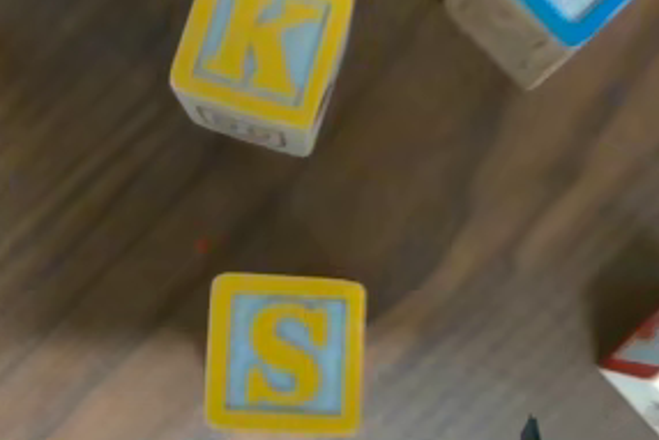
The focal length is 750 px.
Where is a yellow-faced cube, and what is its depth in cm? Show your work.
Position in the image: (261, 54)
Edge pixels: (184, 29), (336, 77)
Size in pixels = √((336 − 184)² + (77 − 29)²) = 159 px
Physical size ≈ 3.2 cm
Distance = focal length × physical size / size in pixels = 750 × 3.2 / 159 = 15.1 cm
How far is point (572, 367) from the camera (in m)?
0.173
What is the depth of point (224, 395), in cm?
14.4
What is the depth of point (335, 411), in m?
0.143
